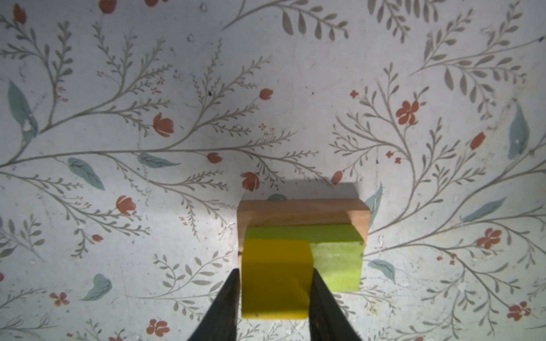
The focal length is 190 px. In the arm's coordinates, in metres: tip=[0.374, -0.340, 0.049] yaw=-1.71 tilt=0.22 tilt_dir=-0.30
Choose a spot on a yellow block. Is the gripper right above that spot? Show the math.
Yellow block: at (276, 283)
Going straight down, the gripper lands at: (271, 281)
Offset right in the picture: about 0.002 m
Offset up in the picture: about 0.009 m
Picture right, in the arm's axes = (cos(yaw), sin(yaw)) = (cos(-1.71), sin(-1.71)) = (-0.139, -0.990)
Picture up, in the arm's axes = (-sin(yaw), cos(yaw)) = (0.990, -0.139)
Move = offset right * picture right + offset up * picture up = 0.002 * (-0.139, -0.990) + 0.009 * (0.990, -0.139) = (0.009, -0.003) m
New position = tip + move = (0.374, -0.340) + (0.009, -0.003) = (0.383, -0.343) m
Distance to move = sqrt(0.009^2 + (-0.003)^2) = 0.009 m
Lined up (within 0.02 m)? 0.009 < 0.02, so yes
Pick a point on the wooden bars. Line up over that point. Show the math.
Wooden bars: at (298, 211)
Going straight down, the gripper lands at: (271, 281)
Offset right in the picture: about 0.016 m
Offset up in the picture: about 0.025 m
Picture right, in the arm's axes = (cos(yaw), sin(yaw)) = (cos(-1.71), sin(-1.71)) = (-0.139, -0.990)
Picture up, in the arm's axes = (-sin(yaw), cos(yaw)) = (0.990, -0.139)
Move = offset right * picture right + offset up * picture up = 0.016 * (-0.139, -0.990) + 0.025 * (0.990, -0.139) = (0.023, -0.019) m
New position = tip + move = (0.374, -0.340) + (0.023, -0.019) = (0.397, -0.359) m
Distance to move = sqrt(0.023^2 + (-0.019)^2) = 0.030 m
Lined up already (within 0.02 m)? 0.030 >= 0.02, so no
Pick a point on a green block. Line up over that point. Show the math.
Green block: at (336, 266)
Going straight down, the gripper lands at: (271, 281)
Offset right in the picture: about 0.034 m
Offset up in the picture: about 0.005 m
Picture right, in the arm's axes = (cos(yaw), sin(yaw)) = (cos(-1.71), sin(-1.71)) = (-0.139, -0.990)
Picture up, in the arm's axes = (-sin(yaw), cos(yaw)) = (0.990, -0.139)
Move = offset right * picture right + offset up * picture up = 0.034 * (-0.139, -0.990) + 0.005 * (0.990, -0.139) = (0.000, -0.034) m
New position = tip + move = (0.374, -0.340) + (0.000, -0.034) = (0.374, -0.374) m
Distance to move = sqrt(0.000^2 + (-0.034)^2) = 0.034 m
Lined up already (within 0.02 m)? 0.034 >= 0.02, so no
